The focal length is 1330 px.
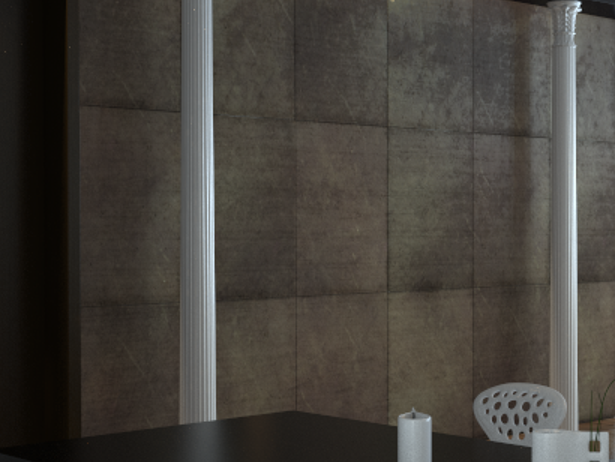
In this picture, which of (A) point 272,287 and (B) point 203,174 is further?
(A) point 272,287

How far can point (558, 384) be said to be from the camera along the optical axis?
873cm

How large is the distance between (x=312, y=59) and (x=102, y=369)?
2170mm

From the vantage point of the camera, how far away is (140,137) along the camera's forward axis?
6959 millimetres

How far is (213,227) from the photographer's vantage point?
6902 mm

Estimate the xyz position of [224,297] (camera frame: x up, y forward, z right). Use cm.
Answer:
(-36, 730, -45)

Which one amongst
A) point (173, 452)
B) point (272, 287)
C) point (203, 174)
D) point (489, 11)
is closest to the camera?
point (173, 452)

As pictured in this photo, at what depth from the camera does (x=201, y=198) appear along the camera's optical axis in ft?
22.4

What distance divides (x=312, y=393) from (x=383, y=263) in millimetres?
925

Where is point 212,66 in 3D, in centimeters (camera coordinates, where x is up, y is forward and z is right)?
(84, 690, -48)

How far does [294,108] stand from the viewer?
7.61 meters

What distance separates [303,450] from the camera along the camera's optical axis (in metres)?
4.04

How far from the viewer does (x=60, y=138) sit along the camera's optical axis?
6740 millimetres

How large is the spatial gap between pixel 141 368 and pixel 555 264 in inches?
122

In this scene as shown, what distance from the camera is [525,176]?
8880 mm

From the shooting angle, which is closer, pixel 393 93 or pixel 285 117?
pixel 285 117

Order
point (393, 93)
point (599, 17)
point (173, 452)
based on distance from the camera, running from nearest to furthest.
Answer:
point (173, 452) → point (393, 93) → point (599, 17)

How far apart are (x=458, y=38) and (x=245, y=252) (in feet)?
7.09

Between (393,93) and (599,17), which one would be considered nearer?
(393,93)

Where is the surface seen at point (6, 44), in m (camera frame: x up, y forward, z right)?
(0.92, 6.75, -1.47)

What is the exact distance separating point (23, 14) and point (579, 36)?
414 cm

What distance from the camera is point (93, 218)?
679 cm

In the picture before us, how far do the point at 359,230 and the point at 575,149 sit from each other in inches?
70.2
